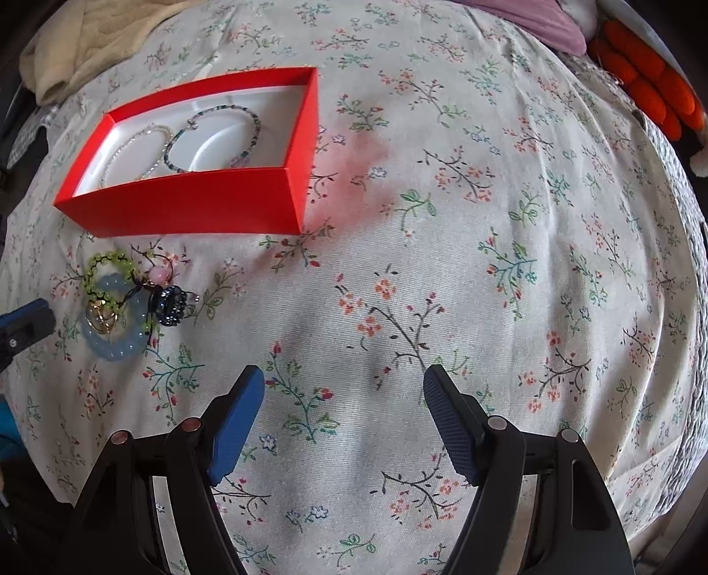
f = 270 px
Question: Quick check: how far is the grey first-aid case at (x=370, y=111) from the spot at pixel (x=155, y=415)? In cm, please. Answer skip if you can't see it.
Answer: skip

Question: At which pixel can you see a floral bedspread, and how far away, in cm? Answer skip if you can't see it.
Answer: (x=443, y=266), 14.3 cm

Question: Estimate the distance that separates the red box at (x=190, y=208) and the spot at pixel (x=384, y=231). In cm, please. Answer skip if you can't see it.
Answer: Going straight from the red box at (x=190, y=208) to the spot at pixel (x=384, y=231) covers 10.6 cm.

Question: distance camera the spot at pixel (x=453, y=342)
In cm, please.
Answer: The z-distance from the camera to the spot at pixel (x=453, y=342) is 13.7 cm.

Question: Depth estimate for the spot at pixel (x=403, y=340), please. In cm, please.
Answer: Measured from the camera, the spot at pixel (x=403, y=340) is 13.6 cm away.

